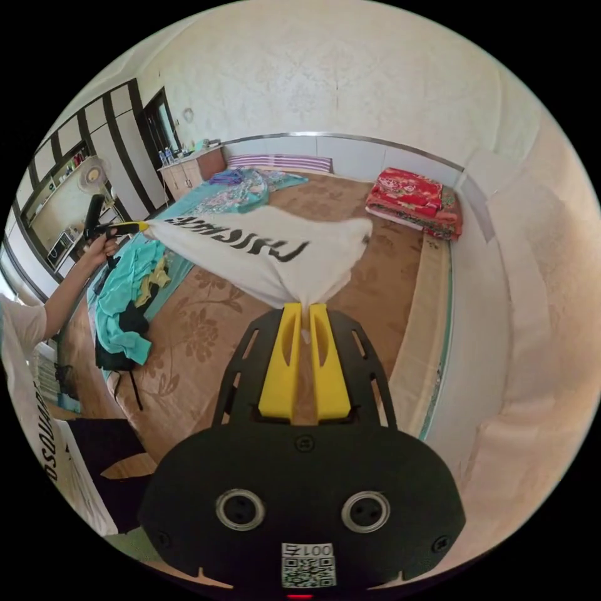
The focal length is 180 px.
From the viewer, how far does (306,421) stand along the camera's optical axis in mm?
423

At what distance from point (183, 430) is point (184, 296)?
551 mm

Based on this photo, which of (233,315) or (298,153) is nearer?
(233,315)

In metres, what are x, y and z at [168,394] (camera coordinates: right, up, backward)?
(-0.467, -0.298, -0.465)

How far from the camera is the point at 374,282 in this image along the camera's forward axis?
641mm

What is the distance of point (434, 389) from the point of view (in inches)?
16.18

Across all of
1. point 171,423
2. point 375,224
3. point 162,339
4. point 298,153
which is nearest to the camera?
point 171,423

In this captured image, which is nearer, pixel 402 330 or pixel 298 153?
pixel 402 330

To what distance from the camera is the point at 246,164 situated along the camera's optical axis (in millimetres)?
1535

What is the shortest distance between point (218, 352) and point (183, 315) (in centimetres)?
25.9

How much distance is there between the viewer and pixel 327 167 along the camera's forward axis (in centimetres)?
124.0

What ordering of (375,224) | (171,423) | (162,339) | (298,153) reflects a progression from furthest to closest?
(298,153), (375,224), (162,339), (171,423)

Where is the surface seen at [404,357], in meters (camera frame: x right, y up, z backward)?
(0.319, -0.151, -0.483)

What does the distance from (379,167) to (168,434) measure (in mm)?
1985

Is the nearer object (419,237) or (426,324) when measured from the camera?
(426,324)

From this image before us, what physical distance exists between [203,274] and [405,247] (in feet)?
3.21

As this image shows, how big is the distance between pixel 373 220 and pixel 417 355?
0.74m

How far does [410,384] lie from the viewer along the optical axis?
0.44 meters

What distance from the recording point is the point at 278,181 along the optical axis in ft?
4.09

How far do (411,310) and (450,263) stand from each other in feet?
1.38

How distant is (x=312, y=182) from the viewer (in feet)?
3.96

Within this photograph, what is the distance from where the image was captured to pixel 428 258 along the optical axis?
68.9 centimetres

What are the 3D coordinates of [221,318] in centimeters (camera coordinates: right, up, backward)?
(-30.1, -3.7, -61.8)
